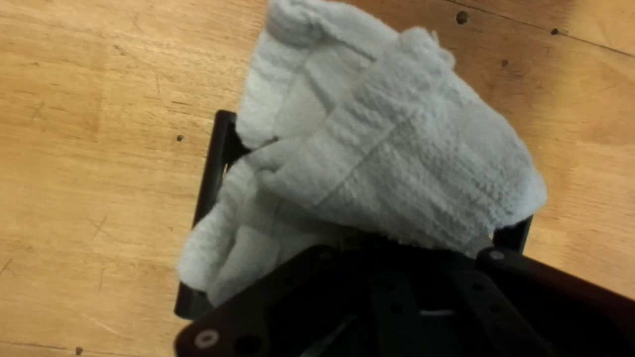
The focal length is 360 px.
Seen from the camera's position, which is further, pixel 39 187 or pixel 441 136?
pixel 39 187

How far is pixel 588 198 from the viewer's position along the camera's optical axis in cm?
30.8

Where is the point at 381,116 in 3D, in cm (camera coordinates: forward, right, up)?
(10.4, 1.8, 1.8)

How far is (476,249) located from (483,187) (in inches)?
1.03

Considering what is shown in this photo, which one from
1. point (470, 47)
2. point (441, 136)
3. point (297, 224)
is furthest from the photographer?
point (470, 47)

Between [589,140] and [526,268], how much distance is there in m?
0.255

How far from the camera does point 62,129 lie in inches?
9.67

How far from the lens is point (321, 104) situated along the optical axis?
0.386ft

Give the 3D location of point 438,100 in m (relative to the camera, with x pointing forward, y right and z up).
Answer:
(0.105, 0.034, 0.023)

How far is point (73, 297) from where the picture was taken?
25.9 cm

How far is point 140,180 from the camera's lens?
0.256 metres

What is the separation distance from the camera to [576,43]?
0.289 meters

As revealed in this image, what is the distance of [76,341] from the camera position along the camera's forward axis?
0.263 meters

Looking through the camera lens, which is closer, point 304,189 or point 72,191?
point 304,189

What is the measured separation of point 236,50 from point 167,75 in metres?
0.051

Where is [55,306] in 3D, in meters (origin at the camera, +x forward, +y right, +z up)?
(0.258, -0.187, -0.090)

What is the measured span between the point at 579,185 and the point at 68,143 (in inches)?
15.53

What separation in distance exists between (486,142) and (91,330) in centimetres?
29.2

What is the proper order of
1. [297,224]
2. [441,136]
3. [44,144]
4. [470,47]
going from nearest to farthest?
[441,136]
[297,224]
[44,144]
[470,47]

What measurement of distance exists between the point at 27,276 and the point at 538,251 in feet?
1.287

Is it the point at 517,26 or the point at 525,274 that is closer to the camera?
the point at 525,274

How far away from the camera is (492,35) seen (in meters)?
0.279

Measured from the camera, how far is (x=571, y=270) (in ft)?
1.032
